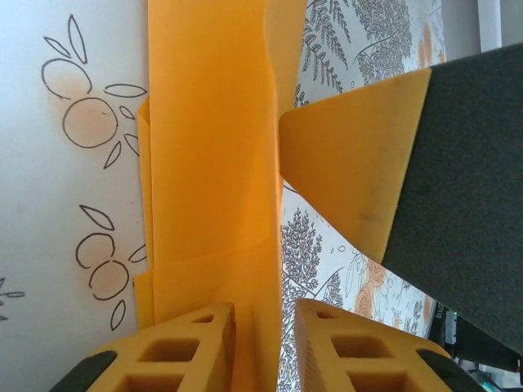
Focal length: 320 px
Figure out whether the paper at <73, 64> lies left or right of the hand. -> Left
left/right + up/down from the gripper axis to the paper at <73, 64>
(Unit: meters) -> 0.043 meters left, then 0.068 meters up
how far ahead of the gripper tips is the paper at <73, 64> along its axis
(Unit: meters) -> 0.007 meters
